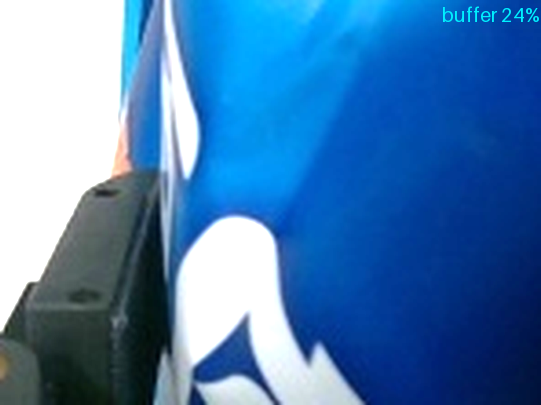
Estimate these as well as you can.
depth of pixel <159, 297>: 8.8cm
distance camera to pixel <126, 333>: 7.5cm
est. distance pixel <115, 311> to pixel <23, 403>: 1.3cm
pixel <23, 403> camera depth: 6.4cm
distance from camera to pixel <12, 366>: 6.8cm
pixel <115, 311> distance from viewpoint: 7.4cm
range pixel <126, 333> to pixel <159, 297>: 1.3cm
